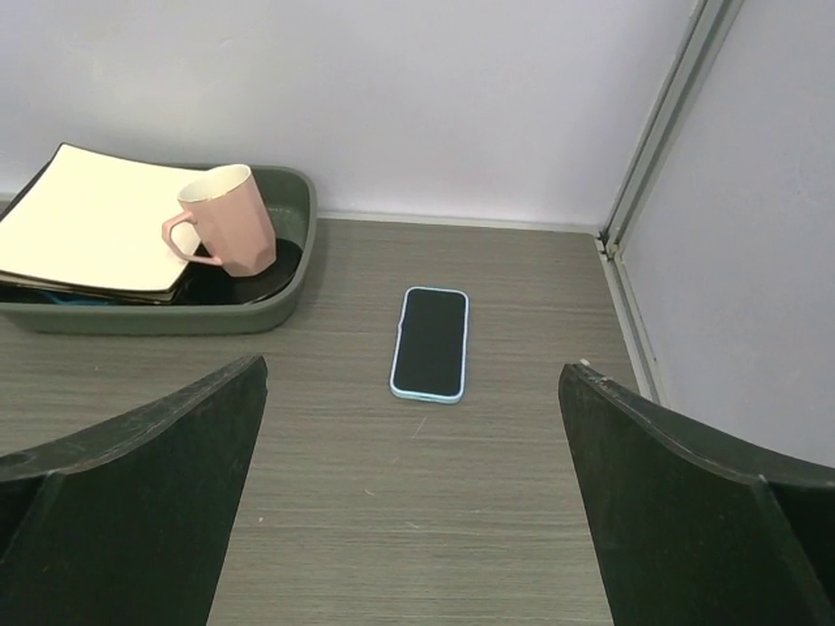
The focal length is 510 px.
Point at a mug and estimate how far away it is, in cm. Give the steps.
Location: (222, 202)
Edges: (197, 179), (235, 276)
Apparent span = √((235 − 197)² + (276 − 179)²) = 104 px
True span ≈ 11.5 cm
Distance = focal length × true span ÷ apparent span = 510 × 11.5 ÷ 104 = 56.4 cm
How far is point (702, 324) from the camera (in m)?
0.526
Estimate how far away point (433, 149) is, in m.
0.667
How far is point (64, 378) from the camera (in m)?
0.517
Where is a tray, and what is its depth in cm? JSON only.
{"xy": [288, 192], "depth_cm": 67.1}
